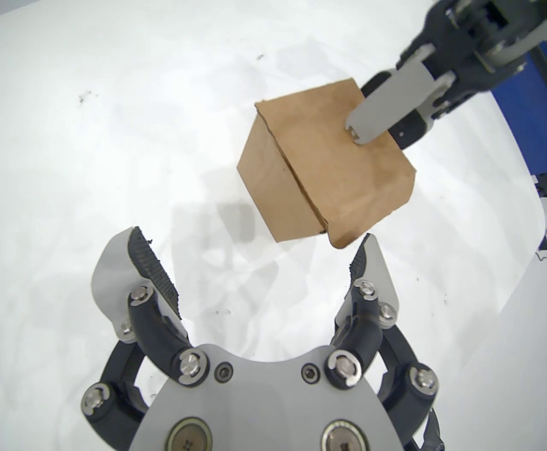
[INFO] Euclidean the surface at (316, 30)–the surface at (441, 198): 27.0 centimetres.
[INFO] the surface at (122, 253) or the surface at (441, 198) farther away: The surface at (441, 198).
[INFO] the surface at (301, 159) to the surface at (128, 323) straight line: 11.0 centimetres.
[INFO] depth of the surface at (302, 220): 13.1 centimetres.
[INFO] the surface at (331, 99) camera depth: 12.7 centimetres.
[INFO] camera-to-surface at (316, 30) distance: 24.2 centimetres.
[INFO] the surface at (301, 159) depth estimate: 11.4 centimetres.
